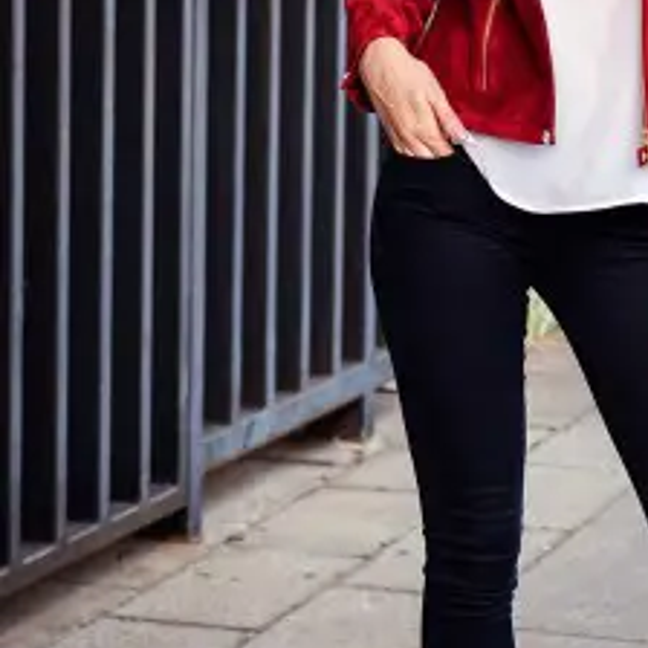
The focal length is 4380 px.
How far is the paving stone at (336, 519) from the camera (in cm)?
837.7
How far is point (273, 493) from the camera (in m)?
8.688
